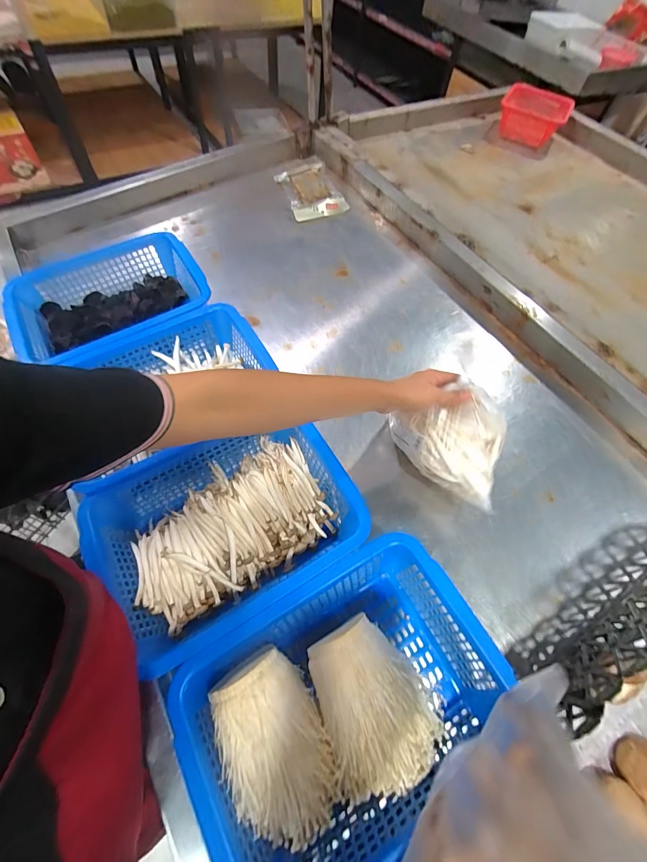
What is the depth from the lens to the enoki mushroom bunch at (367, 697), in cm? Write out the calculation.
Edges: (353, 617), (403, 795)
Actual size across the view ~ 18.9 cm
Apparent size = sqrt((403 - 353)**2 + (795 - 617)**2) = 185 px
Focal length ~ 360 px
Depth = focal length * actual size / apparent size = 360 * 18.9 / 185 = 36.8 cm
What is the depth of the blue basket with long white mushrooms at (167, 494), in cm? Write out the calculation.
Edges: (110, 591), (330, 447)
Actual size across the view ~ 32.9 cm
Apparent size = sqrt((330 - 110)**2 + (591 - 447)**2) = 263 px
Depth = focal length * actual size / apparent size = 360 * 32.9 / 263 = 45.0 cm
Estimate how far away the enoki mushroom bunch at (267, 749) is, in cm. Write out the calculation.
Edges: (244, 663), (306, 849)
Actual size across the view ~ 18.8 cm
Apparent size = sqrt((306 - 244)**2 + (849 - 663)**2) = 196 px
Depth = focal length * actual size / apparent size = 360 * 18.8 / 196 = 34.5 cm
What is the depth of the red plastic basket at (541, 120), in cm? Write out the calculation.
Edges: (501, 102), (566, 123)
Actual size across the view ~ 20.7 cm
Apparent size = sqrt((566 - 501)**2 + (123 - 102)**2) = 68 px
Depth = focal length * actual size / apparent size = 360 * 20.7 / 68 = 109.6 cm
